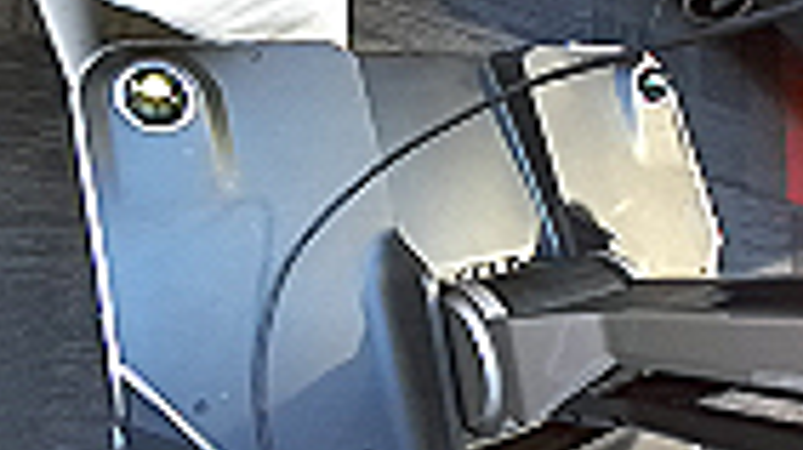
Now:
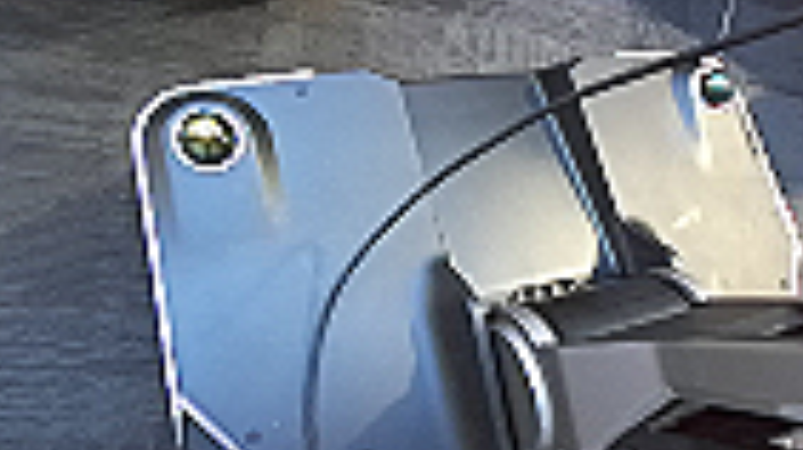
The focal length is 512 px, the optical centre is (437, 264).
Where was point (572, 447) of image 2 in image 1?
[519, 413]
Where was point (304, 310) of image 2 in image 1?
[255, 279]
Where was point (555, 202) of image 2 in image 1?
[503, 185]
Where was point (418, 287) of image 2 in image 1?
[371, 261]
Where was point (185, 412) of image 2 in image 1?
[127, 383]
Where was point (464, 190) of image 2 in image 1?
[417, 169]
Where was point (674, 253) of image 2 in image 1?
[612, 236]
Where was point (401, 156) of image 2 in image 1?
[357, 129]
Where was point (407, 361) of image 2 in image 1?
[356, 328]
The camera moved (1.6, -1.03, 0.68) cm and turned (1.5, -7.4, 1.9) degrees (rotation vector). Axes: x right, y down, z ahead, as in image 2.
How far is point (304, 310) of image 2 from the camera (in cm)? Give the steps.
Same point in image 1: (255, 279)
Lens distortion: small
Without the rotation = (255, 279) rotated by (-1.5, 7.4, -1.9) degrees = (327, 296)
Disparity in x = 327 - 304 = 23 px
Pixels from centre = 327 - 437 = -110 px
Depth = (focal length * move right - pixels from centre * move ahead) / disparity = (512 * 1.6 - (-110) * 0.68) / 23 = (819.2 - (-74.8)) / 23 = 894 / 23 = 38.9 cm
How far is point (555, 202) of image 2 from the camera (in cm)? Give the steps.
Same point in image 1: (503, 185)
Lens distortion: small
Without the rotation = (503, 185) rotated by (-1.5, 7.4, -1.9) degrees = (569, 194)
Disparity in x = 569 - 555 = 14 px
Pixels from centre = 569 - 437 = 132 px
Depth = (focal length * move right - pixels from centre * move ahead) / disparity = (512 * 1.6 - 132 * 0.68) / 14 = (819.2 - 89.76) / 14 = 729.44 / 14 = 52.1 cm
